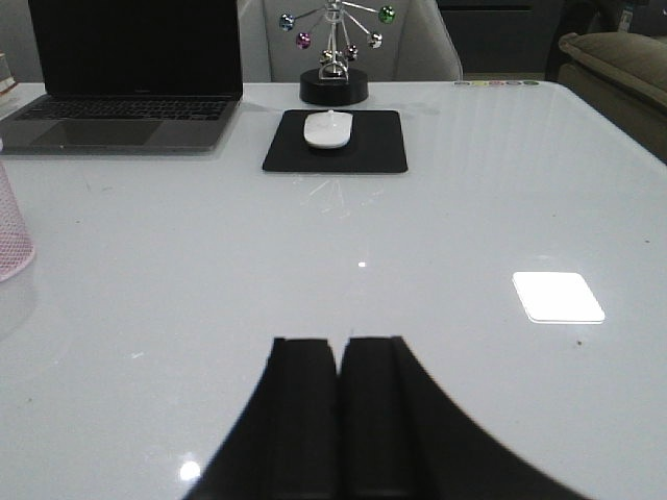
what depth is point (x=602, y=101) at
Answer in m. Answer in JSON.
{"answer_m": 1.354}
Let me check the distance from point (x=118, y=474) to point (x=526, y=298). Answer in m. Answer in JSON.
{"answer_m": 0.289}
Say which is nearer to the lens: point (x=95, y=233) or point (x=610, y=373). Answer in JSON.
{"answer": "point (x=610, y=373)"}
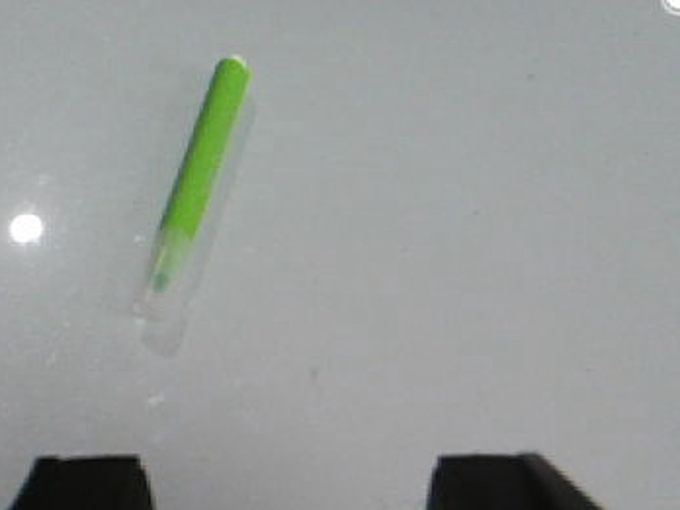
what depth is point (x=321, y=270) at
Answer in m. Answer in JSON.
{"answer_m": 0.398}
Let me check the distance from point (x=477, y=362) to point (x=321, y=270). Answer in m. Answer in JSON.
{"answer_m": 0.073}
Say which is nearer to the lens: point (x=221, y=426) or point (x=598, y=6). Answer in JSON.
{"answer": "point (x=221, y=426)"}
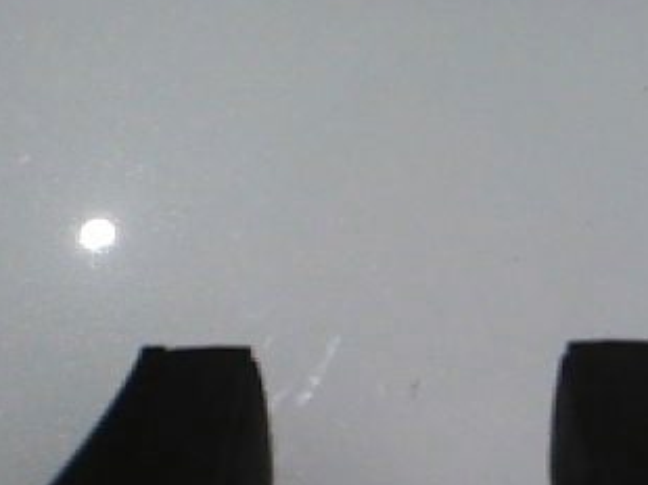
what depth is point (x=385, y=421) at
Answer in m. Answer in JSON.
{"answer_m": 0.373}
Let me check the distance from point (x=316, y=80) to point (x=264, y=139). Answer in m. Answer in JSON.
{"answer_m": 0.040}
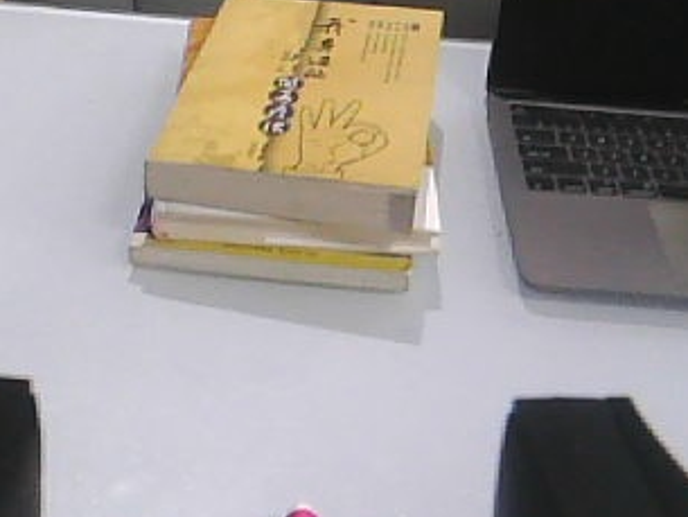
what depth is point (x=256, y=211) at
Answer in m. Answer in JSON.
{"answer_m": 0.585}
Let me check the distance from point (x=671, y=258) to point (x=161, y=116). Answer in m. Answer in JSON.
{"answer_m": 0.329}
